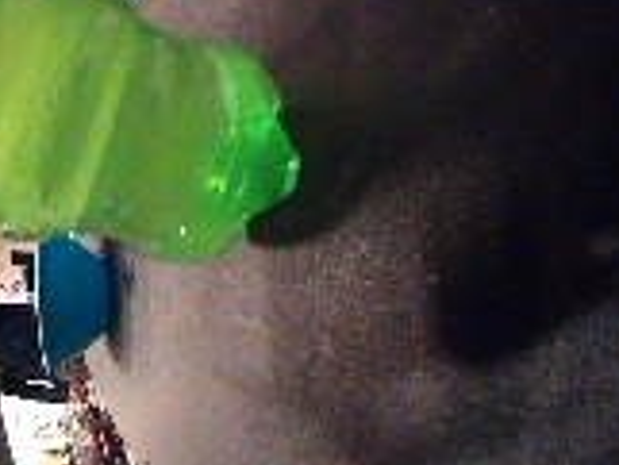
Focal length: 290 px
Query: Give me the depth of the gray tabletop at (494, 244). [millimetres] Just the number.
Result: 62
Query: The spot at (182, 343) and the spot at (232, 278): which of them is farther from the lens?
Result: spot at (182, 343)
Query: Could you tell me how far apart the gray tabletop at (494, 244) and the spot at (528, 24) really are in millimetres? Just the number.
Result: 56
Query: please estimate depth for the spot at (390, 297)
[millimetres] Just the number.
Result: 80
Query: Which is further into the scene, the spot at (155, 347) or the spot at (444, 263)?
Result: spot at (155, 347)
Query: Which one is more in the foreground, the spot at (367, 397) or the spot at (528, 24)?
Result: spot at (528, 24)
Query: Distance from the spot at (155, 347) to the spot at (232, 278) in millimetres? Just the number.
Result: 116
